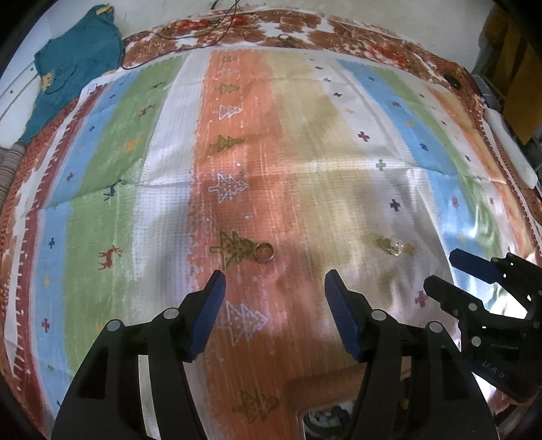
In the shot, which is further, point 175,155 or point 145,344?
point 175,155

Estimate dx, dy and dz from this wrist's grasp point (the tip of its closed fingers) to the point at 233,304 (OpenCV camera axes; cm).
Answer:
(-3.5, 3.5, 3.6)

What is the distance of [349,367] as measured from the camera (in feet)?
0.495

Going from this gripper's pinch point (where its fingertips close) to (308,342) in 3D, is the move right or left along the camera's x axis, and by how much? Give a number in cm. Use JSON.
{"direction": "right", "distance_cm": 3.0}

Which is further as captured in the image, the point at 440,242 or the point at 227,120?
the point at 227,120

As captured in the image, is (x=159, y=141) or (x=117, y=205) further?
(x=159, y=141)

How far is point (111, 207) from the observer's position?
0.616 ft

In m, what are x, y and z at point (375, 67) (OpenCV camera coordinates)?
(0.294, -0.452, 0.425)

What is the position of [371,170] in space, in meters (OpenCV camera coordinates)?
(0.123, -0.066, 0.238)

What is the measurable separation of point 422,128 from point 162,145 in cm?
46.4

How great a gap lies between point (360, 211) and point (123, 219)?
0.263 meters

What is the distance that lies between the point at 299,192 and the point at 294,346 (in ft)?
0.504

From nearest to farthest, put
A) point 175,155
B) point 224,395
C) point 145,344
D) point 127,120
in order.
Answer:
point 145,344
point 224,395
point 175,155
point 127,120

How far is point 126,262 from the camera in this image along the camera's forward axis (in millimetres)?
168

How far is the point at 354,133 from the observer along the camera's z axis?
0.265 metres

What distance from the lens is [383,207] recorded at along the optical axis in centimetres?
21.9

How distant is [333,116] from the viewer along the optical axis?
277 mm

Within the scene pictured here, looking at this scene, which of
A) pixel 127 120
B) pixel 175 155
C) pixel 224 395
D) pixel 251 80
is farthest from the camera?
pixel 251 80

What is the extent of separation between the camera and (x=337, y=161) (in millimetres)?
238

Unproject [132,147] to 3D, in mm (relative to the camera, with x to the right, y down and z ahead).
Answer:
(-196, -104, 225)

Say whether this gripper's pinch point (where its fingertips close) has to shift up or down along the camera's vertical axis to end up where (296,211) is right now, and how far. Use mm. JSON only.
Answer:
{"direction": "up", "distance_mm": 47}

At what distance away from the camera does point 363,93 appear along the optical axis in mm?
327

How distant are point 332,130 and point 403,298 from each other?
0.230 meters

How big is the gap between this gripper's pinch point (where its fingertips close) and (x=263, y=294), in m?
0.053

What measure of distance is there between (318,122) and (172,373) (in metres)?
0.307

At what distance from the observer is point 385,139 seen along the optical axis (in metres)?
0.269

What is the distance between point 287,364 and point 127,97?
0.498 meters
